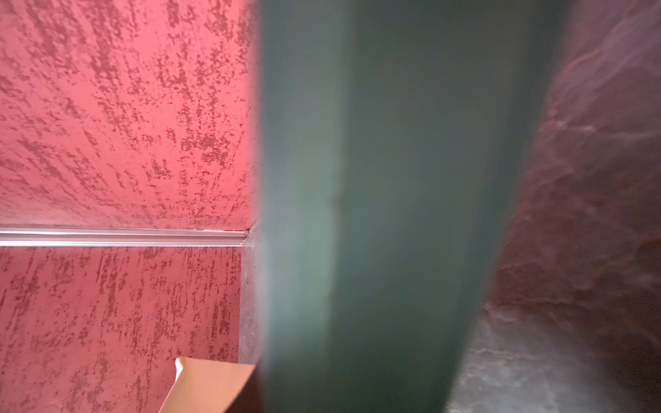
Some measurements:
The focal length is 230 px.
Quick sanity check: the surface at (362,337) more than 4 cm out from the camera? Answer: Yep.
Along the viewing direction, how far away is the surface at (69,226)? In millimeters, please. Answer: 509 mm.
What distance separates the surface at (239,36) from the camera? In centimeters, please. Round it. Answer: 17 cm.
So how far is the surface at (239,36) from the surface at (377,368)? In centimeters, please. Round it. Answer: 20 cm.
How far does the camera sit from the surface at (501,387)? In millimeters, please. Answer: 94 mm.
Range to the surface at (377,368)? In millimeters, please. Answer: 77 mm.
